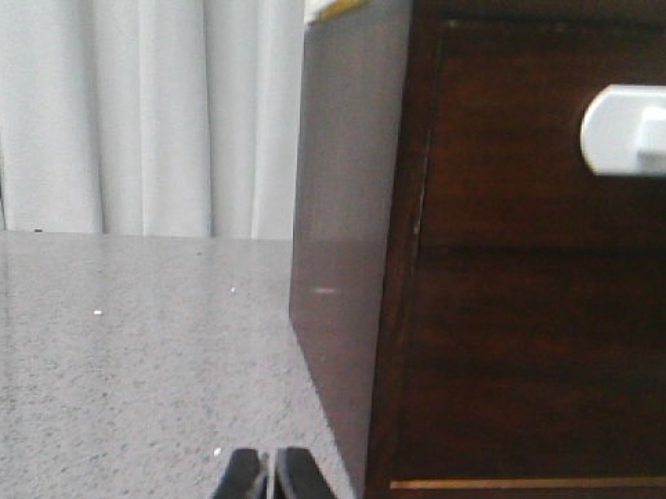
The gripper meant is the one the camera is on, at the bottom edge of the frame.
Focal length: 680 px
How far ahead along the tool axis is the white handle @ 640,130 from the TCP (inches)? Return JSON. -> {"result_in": 6.1}
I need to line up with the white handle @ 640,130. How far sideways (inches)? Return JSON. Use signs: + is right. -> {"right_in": 5.3}
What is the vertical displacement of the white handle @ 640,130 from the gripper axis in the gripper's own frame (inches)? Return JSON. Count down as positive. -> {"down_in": -1.7}
